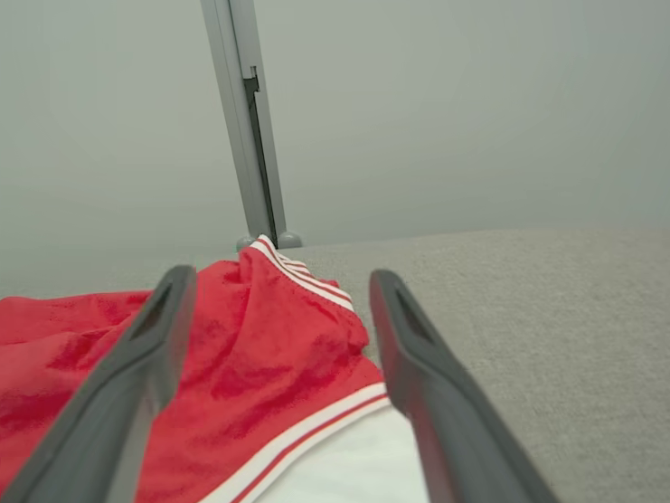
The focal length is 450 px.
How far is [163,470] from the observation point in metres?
0.197

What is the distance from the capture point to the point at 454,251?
394mm

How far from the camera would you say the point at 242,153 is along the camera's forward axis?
2.144 feet

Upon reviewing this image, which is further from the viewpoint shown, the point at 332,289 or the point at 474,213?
the point at 474,213

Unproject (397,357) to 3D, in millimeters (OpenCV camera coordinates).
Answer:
(12, 20, 85)

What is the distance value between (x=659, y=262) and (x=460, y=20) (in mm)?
378

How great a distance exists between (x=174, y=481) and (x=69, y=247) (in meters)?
0.666

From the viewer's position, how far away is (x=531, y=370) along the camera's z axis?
0.843 ft

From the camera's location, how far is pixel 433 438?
0.070 meters

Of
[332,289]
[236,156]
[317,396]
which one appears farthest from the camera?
[236,156]

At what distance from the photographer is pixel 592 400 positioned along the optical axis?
0.237 metres

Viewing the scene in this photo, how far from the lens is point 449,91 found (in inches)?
24.04

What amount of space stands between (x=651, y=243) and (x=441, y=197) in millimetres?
328

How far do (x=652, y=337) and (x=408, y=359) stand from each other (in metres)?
0.264

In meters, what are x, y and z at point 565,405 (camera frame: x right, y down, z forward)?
(0.117, 0.079, 0.235)

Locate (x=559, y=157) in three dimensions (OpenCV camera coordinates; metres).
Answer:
(0.314, -0.132, 0.655)

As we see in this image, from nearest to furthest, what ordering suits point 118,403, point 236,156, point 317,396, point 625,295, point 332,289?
point 118,403 < point 317,396 < point 332,289 < point 625,295 < point 236,156

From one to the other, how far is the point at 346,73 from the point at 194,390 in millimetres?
489

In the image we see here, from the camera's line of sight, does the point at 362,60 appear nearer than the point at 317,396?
No

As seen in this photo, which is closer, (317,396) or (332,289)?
(317,396)

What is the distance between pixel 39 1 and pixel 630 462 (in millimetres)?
759

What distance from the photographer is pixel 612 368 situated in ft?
0.837

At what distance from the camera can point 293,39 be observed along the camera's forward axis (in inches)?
22.67
